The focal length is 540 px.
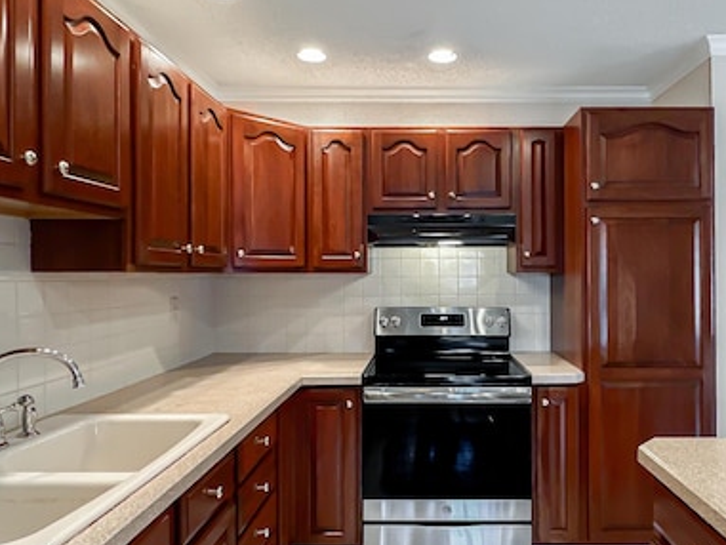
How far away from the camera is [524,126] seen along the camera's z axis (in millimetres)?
2901

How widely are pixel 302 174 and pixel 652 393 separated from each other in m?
2.01

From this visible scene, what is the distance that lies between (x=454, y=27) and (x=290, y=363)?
5.94 ft

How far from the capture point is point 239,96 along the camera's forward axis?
314cm

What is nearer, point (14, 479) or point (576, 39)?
point (14, 479)

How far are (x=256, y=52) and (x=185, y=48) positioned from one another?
0.32 m

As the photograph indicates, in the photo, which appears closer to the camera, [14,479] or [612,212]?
[14,479]

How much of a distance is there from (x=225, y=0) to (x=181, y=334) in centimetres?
158

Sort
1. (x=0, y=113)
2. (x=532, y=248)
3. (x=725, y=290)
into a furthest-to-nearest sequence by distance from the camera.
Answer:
(x=532, y=248), (x=725, y=290), (x=0, y=113)

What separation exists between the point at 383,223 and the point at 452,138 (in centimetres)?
58

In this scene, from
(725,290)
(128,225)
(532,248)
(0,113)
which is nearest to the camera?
(0,113)

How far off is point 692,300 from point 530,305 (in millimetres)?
907

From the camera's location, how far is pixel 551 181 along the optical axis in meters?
2.68

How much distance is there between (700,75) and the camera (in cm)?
237

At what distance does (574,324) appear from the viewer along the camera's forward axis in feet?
8.17

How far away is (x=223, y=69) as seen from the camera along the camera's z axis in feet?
9.35

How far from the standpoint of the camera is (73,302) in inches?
79.9

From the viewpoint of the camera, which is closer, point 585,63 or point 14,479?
point 14,479

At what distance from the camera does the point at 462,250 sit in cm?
305

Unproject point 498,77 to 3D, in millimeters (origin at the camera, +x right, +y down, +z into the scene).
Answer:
(726, -1034, 2749)

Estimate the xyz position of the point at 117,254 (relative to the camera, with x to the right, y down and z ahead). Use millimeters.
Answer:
(-739, -58, 1745)

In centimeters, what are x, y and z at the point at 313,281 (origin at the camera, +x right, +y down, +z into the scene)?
(-27, 5, 318)

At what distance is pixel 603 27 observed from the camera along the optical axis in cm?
215
